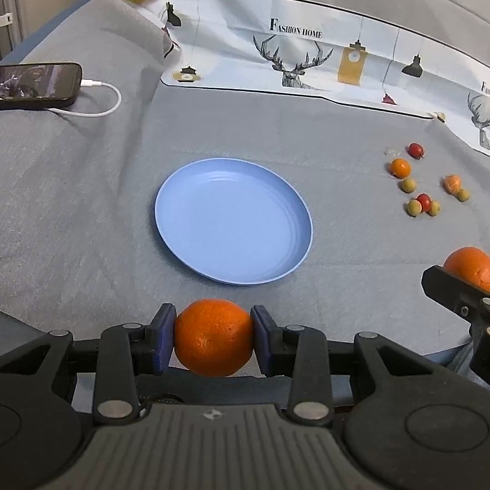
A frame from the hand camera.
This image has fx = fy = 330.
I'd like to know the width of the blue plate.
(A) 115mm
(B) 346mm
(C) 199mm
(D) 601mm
(C)
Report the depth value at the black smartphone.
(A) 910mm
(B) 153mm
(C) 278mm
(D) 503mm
(C)
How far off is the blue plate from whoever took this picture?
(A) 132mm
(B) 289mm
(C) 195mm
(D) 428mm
(D)
